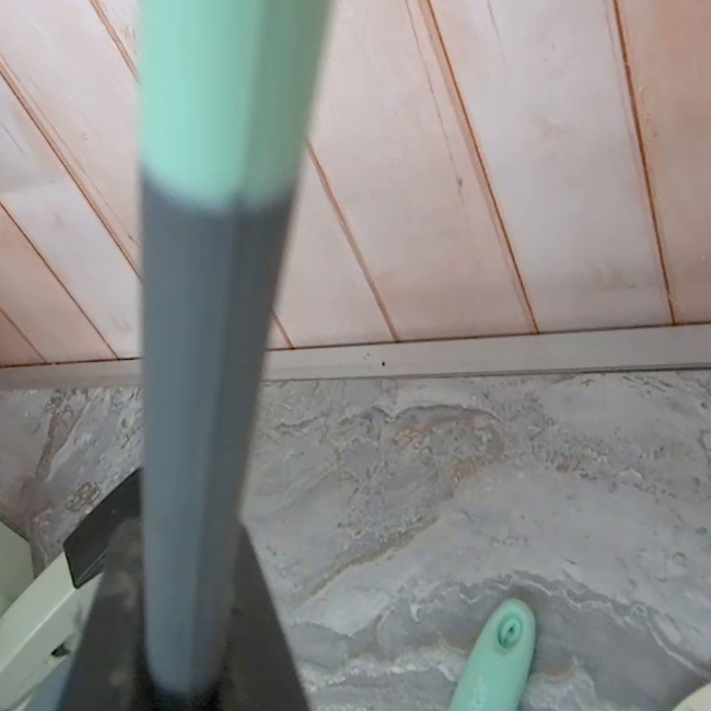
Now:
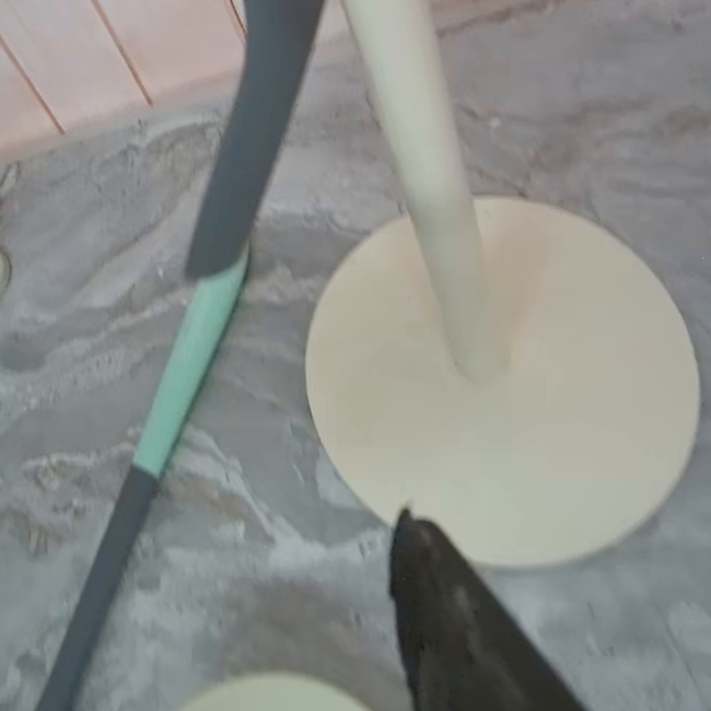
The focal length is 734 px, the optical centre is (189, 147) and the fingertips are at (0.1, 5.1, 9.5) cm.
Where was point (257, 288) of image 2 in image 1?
[547, 691]
